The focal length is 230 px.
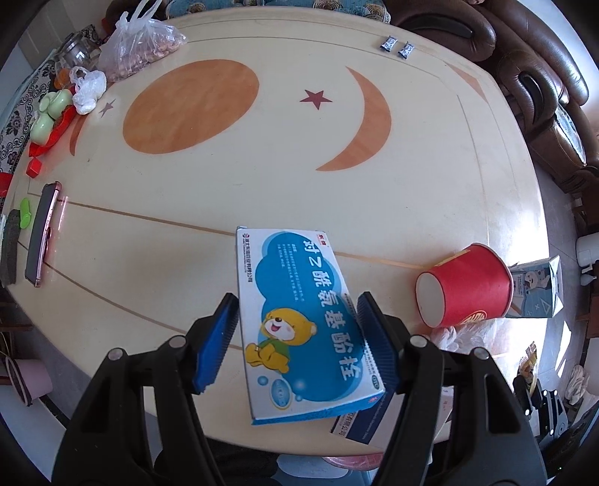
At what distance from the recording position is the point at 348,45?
0.940 ft

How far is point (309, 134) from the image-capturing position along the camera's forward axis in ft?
0.765

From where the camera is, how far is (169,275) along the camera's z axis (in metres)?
0.193

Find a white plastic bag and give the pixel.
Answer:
(88, 90)

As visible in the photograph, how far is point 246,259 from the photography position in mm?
126

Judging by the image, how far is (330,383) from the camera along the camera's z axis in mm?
85

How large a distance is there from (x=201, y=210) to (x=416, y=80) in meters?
0.378

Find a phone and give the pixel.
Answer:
(41, 232)

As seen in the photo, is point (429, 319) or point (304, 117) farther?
point (304, 117)

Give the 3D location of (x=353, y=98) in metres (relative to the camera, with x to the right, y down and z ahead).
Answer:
(0.069, -0.183, 0.251)

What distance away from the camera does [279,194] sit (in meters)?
0.215

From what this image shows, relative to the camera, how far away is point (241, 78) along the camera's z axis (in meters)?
0.252

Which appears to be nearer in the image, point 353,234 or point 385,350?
point 385,350

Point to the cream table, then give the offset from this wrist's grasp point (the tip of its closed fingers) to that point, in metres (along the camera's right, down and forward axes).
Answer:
(262, 180), offset (-0.036, -0.094, 0.087)

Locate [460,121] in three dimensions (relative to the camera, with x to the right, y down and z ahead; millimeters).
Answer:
(253, -189, 262)

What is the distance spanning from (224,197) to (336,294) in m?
0.149

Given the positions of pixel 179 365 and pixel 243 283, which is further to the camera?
pixel 243 283

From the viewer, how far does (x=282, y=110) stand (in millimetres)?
240

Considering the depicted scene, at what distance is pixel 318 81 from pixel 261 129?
0.115 meters

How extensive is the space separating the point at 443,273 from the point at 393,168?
127mm
